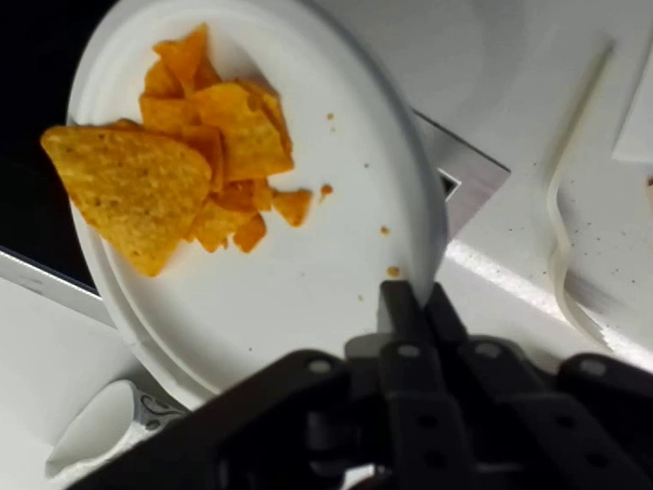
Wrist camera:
<question>Estimate the camera's range to the point at (187, 489). In m, please. Answer in a sentence.</question>
<answer>It's roughly 0.088 m from the lens.</answer>
<question>The point at (328, 236) is how far from the camera in m? Answer in a sentence.</question>
<answer>It's 0.180 m away.</answer>
<question>Camera-to-point at (6, 426) range in m? Answer in a sentence.</question>
<answer>It's roughly 0.397 m from the lens.</answer>
<question>Estimate the camera's range to the point at (18, 439). In m, please. Answer in a sentence.</question>
<answer>It's roughly 0.404 m from the lens.</answer>
